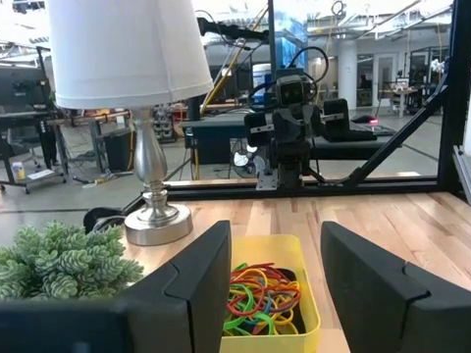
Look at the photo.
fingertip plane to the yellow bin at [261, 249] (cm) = 25.5
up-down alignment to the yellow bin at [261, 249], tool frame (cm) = 16.7 down
